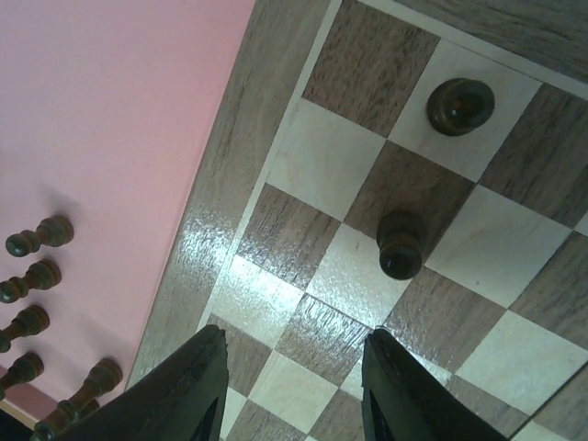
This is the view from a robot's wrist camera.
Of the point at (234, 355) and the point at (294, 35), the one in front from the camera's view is the point at (294, 35).
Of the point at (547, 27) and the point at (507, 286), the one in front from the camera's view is the point at (547, 27).
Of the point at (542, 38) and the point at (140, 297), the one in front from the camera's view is the point at (542, 38).
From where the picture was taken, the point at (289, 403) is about 15.1 centimetres away.
